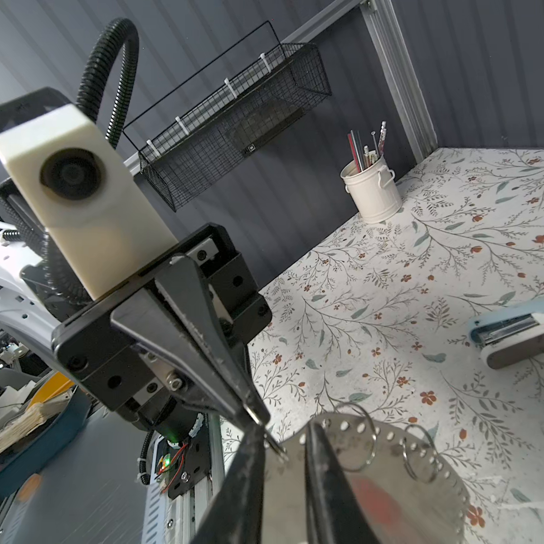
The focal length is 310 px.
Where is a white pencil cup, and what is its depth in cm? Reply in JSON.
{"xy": [371, 189], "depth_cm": 62.7}
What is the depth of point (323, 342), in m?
0.50
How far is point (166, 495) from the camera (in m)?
0.44
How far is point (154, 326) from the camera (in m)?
0.13
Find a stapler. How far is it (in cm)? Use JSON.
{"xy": [532, 327], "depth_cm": 30.1}
